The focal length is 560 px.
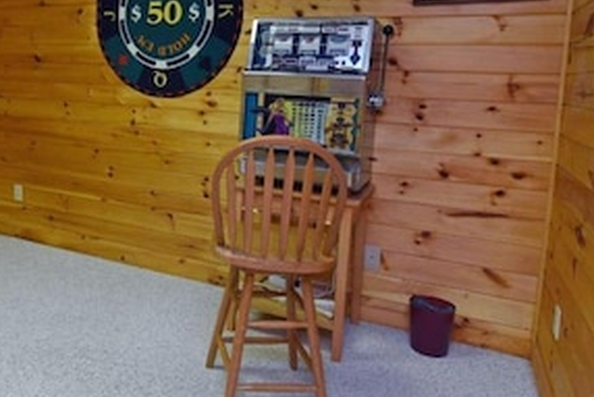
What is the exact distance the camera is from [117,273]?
3.39 metres

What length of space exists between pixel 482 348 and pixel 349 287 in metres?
0.63

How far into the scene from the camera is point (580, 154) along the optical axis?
7.58 feet

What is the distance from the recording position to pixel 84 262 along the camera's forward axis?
3.47 metres

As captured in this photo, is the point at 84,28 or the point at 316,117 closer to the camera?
the point at 316,117

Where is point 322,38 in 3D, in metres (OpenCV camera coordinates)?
(0.10, -0.76, 2.67)

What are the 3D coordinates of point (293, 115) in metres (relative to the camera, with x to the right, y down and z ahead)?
(-0.03, -0.39, 2.62)

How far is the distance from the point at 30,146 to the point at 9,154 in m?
0.21

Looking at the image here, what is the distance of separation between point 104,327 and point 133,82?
1.49 meters

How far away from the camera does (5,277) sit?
121 inches

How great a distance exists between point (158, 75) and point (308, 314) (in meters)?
1.82

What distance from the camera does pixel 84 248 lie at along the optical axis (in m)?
3.62

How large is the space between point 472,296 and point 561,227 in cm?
59

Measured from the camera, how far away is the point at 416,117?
290cm

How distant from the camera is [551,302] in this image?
264 centimetres

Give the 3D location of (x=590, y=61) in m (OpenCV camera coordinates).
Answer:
(0.99, -0.50, 2.26)

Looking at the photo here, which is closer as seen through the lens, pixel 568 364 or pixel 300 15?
pixel 568 364

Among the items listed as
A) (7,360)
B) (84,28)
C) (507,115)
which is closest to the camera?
(7,360)

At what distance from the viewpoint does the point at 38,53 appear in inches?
137

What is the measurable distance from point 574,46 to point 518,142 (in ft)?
1.52

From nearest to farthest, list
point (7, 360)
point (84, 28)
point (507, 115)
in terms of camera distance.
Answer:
point (7, 360), point (507, 115), point (84, 28)

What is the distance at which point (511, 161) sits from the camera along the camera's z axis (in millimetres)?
2837
